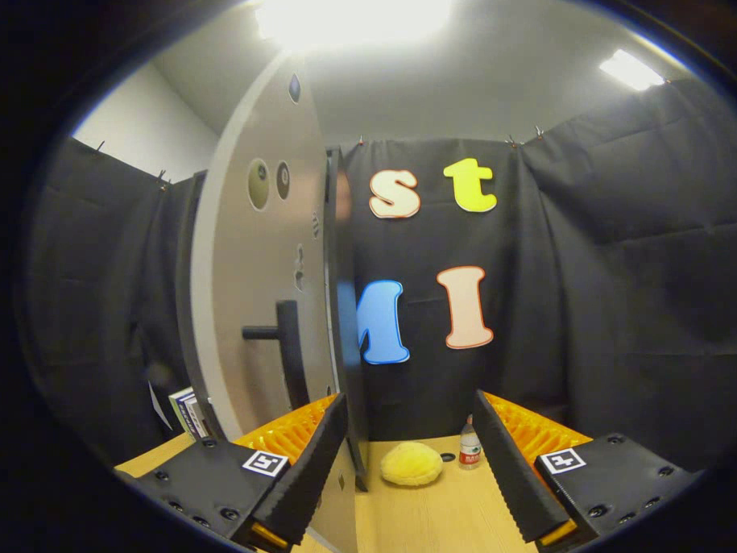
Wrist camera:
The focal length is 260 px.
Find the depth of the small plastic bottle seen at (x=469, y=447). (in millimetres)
511 millimetres

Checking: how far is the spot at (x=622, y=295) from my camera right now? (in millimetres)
492 millimetres

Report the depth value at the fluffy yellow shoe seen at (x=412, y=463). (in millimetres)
491 millimetres

